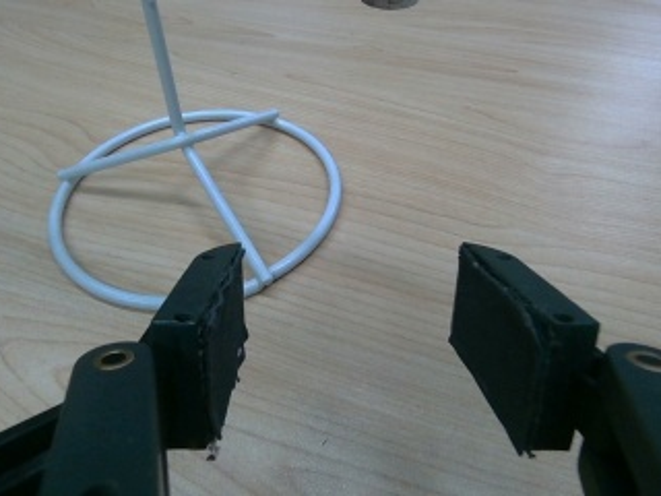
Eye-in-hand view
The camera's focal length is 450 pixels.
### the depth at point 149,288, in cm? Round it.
18 cm.

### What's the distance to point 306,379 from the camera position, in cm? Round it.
15 cm.

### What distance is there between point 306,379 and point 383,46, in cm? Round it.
26 cm.

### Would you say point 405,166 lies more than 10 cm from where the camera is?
Yes.

